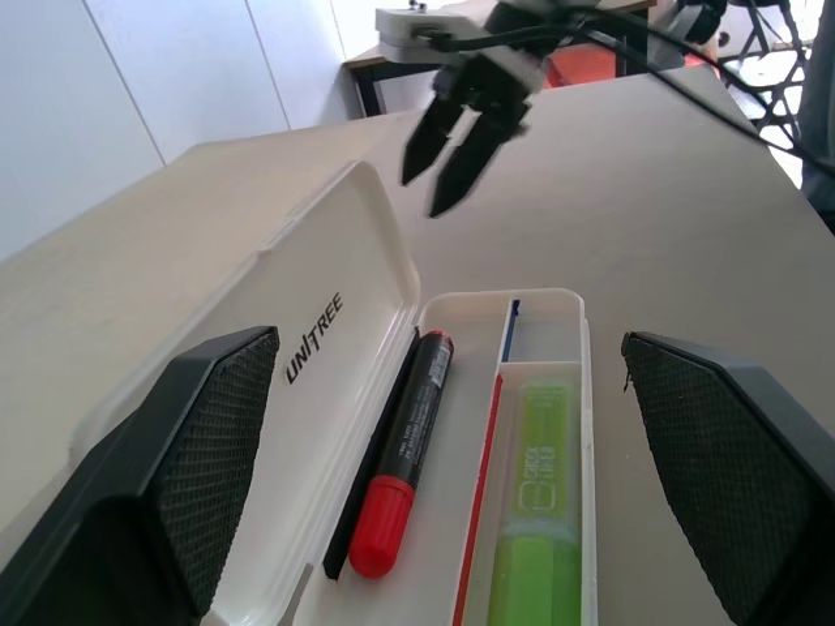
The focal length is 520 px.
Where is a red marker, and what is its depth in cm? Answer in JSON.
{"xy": [384, 515], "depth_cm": 17.8}
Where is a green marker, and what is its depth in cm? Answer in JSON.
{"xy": [535, 592], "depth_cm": 14.9}
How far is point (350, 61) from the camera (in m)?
1.105
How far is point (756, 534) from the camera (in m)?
0.064
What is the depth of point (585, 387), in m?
0.208
